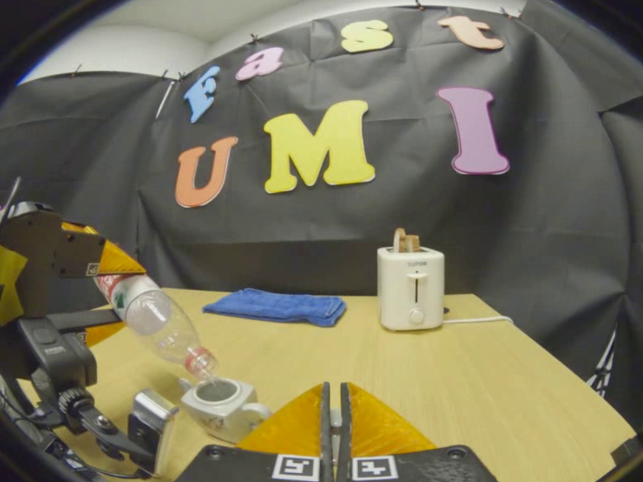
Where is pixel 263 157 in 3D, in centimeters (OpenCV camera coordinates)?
(-20.5, -34.5, 92.1)

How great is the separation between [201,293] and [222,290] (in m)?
0.090

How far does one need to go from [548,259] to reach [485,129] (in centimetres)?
43.6

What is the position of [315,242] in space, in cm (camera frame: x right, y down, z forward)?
(-1.8, 0.3, 81.7)

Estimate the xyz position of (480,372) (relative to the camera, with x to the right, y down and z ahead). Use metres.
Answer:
(0.217, 0.192, 0.280)

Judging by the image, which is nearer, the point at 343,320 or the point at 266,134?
the point at 343,320

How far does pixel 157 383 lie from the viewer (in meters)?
0.279

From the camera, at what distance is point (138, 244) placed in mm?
1297

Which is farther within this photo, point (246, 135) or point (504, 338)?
point (246, 135)

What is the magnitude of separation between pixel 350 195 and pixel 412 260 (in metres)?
0.364

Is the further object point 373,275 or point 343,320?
point 373,275

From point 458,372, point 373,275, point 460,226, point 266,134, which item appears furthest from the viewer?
point 266,134

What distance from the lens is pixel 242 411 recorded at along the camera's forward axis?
0.177 meters

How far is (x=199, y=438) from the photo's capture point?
0.175 meters

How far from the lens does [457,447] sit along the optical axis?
53 mm

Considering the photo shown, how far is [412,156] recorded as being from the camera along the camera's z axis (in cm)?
69.2

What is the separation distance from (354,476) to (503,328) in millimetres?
531

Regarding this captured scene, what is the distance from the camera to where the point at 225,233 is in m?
0.971

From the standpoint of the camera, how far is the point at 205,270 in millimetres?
1022

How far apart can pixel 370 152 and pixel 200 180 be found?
72.1 cm

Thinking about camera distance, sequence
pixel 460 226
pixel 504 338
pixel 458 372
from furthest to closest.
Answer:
pixel 460 226
pixel 504 338
pixel 458 372

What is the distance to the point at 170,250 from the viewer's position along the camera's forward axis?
1131mm

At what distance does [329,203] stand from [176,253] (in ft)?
2.479
